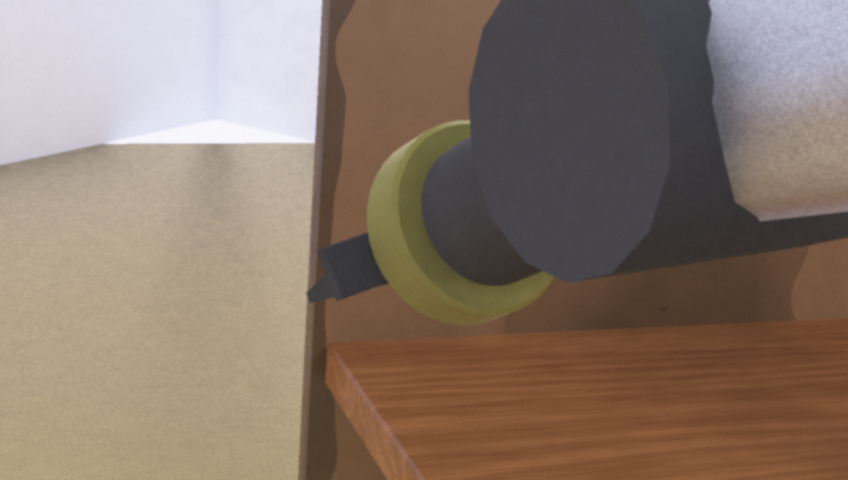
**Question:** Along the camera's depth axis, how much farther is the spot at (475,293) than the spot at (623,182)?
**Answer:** Approximately 15.4 centimetres

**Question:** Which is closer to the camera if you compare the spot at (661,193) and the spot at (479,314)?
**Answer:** The spot at (661,193)

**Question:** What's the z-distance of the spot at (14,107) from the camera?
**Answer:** Approximately 442.6 centimetres

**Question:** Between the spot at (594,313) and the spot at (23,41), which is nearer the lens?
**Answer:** The spot at (594,313)

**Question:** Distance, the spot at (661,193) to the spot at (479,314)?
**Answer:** Approximately 18.0 centimetres

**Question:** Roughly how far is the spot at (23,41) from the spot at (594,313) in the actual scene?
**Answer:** Approximately 367.3 centimetres

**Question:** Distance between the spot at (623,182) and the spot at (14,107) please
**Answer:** Approximately 420.3 centimetres

